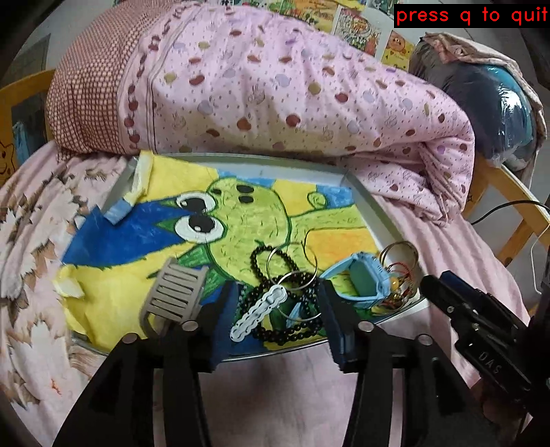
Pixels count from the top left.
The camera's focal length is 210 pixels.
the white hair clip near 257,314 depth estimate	15.4cm
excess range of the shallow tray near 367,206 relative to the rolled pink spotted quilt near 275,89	8.6cm
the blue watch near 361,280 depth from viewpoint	19.5cm
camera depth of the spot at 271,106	23.2cm
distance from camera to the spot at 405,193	35.8cm
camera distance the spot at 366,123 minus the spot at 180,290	13.0cm
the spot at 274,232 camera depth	24.2cm
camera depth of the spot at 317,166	32.8cm
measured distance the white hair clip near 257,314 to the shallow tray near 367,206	24.2cm
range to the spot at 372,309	18.6cm
